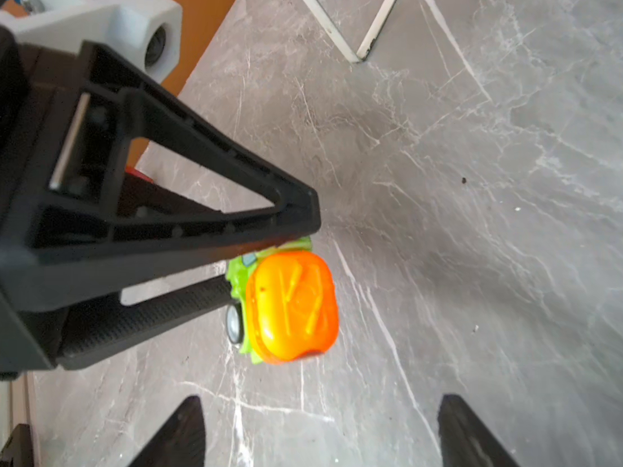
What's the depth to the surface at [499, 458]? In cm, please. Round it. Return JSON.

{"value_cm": 7}

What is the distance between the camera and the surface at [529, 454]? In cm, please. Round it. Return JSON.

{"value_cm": 13}

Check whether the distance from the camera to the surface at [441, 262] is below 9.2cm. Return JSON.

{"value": false}

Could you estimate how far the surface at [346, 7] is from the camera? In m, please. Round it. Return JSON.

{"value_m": 0.34}

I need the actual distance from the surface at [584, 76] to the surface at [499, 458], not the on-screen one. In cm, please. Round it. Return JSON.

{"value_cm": 17}

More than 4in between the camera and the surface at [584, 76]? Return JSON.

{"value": true}

